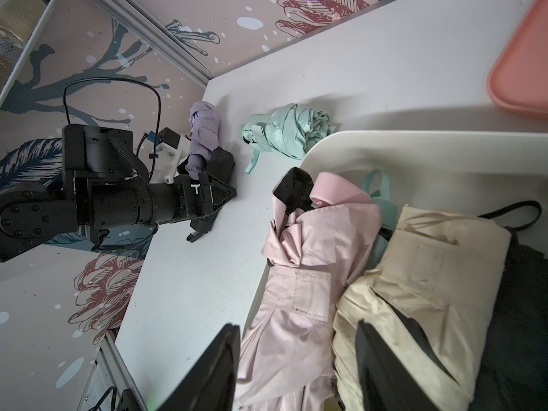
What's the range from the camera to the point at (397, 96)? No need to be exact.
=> About 28 cm.
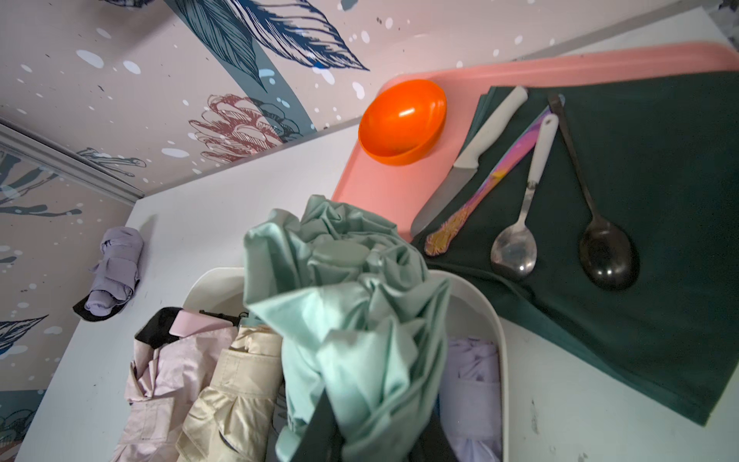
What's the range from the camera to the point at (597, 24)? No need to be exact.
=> About 34 cm.
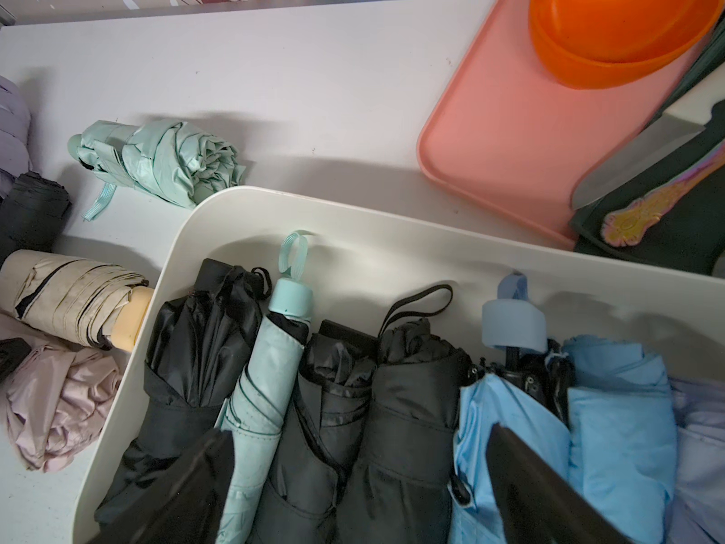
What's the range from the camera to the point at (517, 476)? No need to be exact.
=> About 8 cm.
